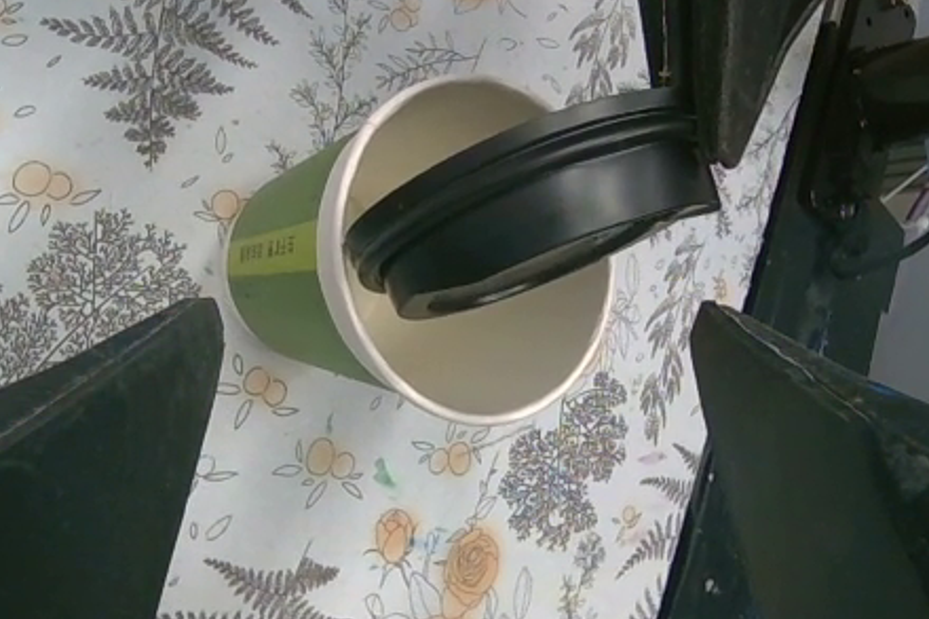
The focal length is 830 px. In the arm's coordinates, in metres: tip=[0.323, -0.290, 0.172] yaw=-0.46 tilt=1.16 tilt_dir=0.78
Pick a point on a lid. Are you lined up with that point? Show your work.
Lid: pixel (554, 193)
Where the gripper would land if lowered vertically: (350, 328)
Gap right in the picture ≈ 0.013 m
Gap up in the picture ≈ 0.023 m
Picture right, in the arm's axes = (cos(yaw), sin(yaw)) = (cos(-0.46), sin(-0.46)) = (0.896, -0.444)
Picture up, in the arm's axes = (-sin(yaw), cos(yaw)) = (0.444, 0.896)
Move = gap right × picture right + gap up × picture up = 0.013 × (0.896, -0.444) + 0.023 × (0.444, 0.896) = (0.022, 0.015) m
Goal = tip + move = (0.323, -0.290) + (0.022, 0.015) = (0.345, -0.275) m
Distance to move = √(0.022² + 0.015²) = 0.027 m
Lined up (within 0.02 m)? 0.027 ≥ 0.02, so no
